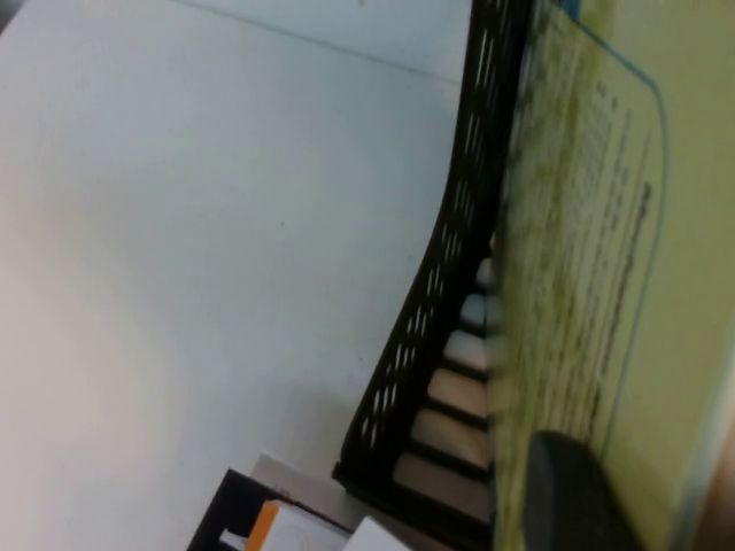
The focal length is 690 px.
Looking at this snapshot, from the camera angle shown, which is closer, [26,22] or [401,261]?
[401,261]

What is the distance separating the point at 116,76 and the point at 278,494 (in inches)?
13.26

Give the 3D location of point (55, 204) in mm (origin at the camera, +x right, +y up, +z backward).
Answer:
(-201, 56, -458)

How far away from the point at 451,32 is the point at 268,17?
0.443 feet

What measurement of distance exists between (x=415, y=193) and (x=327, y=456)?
16.9cm

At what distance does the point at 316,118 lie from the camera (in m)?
0.464

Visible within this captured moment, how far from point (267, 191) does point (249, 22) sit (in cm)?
13.9

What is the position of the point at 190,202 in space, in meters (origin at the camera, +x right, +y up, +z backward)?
(-0.112, 0.057, -0.448)

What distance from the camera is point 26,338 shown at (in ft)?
1.386

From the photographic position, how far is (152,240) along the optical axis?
1.444ft

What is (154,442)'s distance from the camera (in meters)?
0.389

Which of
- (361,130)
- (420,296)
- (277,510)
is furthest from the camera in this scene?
(361,130)

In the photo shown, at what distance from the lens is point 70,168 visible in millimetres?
469

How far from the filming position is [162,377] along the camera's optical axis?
40.4cm

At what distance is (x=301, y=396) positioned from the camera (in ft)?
1.282

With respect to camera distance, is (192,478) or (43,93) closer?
(192,478)

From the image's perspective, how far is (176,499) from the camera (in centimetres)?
37.6

